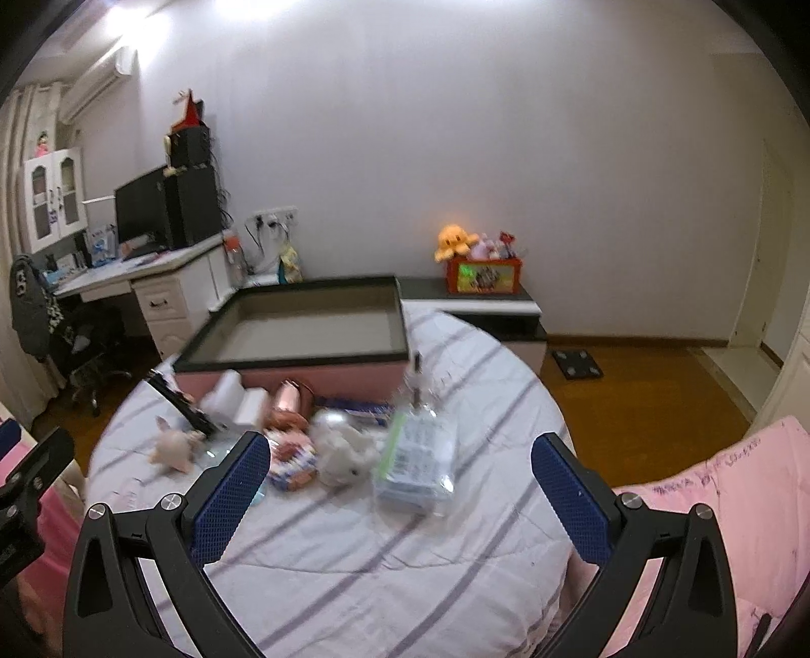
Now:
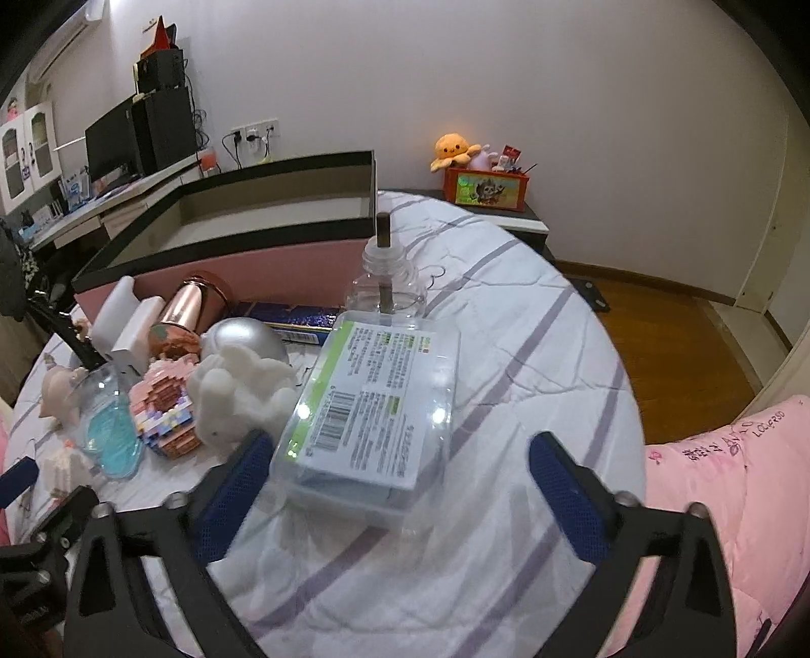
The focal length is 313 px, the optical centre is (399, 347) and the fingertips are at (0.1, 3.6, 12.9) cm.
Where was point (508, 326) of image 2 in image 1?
[490, 410]
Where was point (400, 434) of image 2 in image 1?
[433, 466]
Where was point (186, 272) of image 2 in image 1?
[283, 375]
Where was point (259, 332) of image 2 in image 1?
[349, 418]
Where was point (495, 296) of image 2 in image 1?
[482, 392]
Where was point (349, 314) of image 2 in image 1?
[400, 409]
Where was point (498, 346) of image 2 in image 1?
[483, 422]
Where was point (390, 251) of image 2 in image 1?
[420, 374]
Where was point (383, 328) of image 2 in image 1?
[419, 417]
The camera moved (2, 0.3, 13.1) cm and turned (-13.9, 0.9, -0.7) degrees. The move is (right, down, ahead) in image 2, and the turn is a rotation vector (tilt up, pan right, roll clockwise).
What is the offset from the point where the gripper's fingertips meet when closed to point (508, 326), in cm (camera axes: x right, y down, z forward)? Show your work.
Same point in image 1: (490, 410)
Lens distortion: small
Without the rotation = (490, 410) rotated by (13.9, -0.9, 0.7) degrees = (483, 334)
Disparity in x = 483 − 508 = -25 px
Pixels from centre = 483 − 399 = 84 px
Depth = (focal length × move right − pixels from centre × move ahead) ÷ disparity = (313 × 2 − 84 × 13.1) ÷ (-25) = (626 − 1100.4) ÷ (-25) = -474.4 ÷ (-25) = 19.0 cm
Right of the camera ≈ 6.9 cm
Down from the camera ≈ -1.3 cm
Offset = (right, down, depth) − fingertips = (6.9, -1.3, 19.0) − (0.1, 3.6, 12.9) = (6.8, -4.9, 6.1) cm
Is that point where the fingertips would close? no
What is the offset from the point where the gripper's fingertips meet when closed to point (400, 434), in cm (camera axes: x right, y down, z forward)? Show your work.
Same point in image 1: (433, 466)
Lens distortion: too large to triangulate
Depth by eye ≈ 10.3 cm
Right of the camera = (x − centre x) × depth ÷ focal length = (400 − 399) × 10.3 ÷ 313 = 0.0 cm
Down from the camera = (y − centre y) × depth ÷ focal length = (434 − 347) × 10.3 ÷ 313 = 2.9 cm
Offset = (right, down, depth) − fingertips = (0.0, 2.9, 10.3) − (0.1, 3.6, 12.9) = (-0.1, -0.7, -2.6) cm
Is that point where the fingertips would close? maybe
